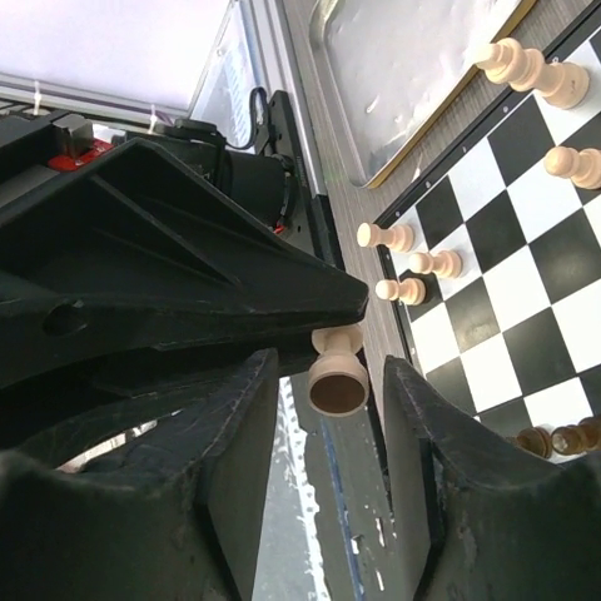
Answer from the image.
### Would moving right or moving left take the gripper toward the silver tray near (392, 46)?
right

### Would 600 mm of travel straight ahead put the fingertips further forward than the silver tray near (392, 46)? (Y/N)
Y

